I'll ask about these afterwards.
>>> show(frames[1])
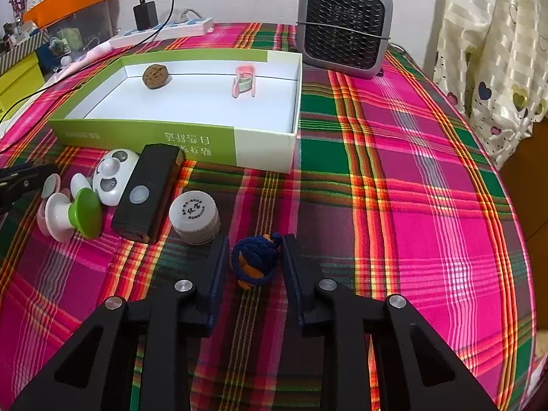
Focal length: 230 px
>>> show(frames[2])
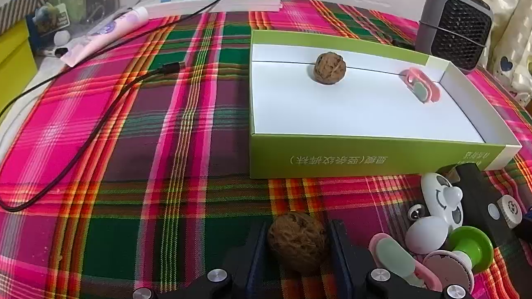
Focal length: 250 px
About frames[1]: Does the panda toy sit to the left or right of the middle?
Left.
